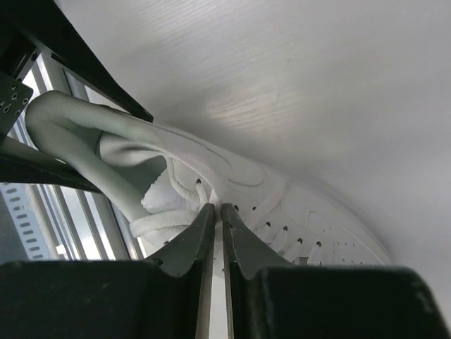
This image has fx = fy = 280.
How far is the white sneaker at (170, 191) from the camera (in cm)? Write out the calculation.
Actual span ≈ 27.3 cm
Edge pixels: (37, 147), (385, 263)
Span in pixels = √((385 - 37)² + (263 - 147)²) = 367 px
Distance = focal length · actual span / span in pixels = 280 · 27.3 / 367 = 20.8 cm
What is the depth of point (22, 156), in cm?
15.2
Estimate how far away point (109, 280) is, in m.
0.032
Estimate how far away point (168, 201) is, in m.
0.172
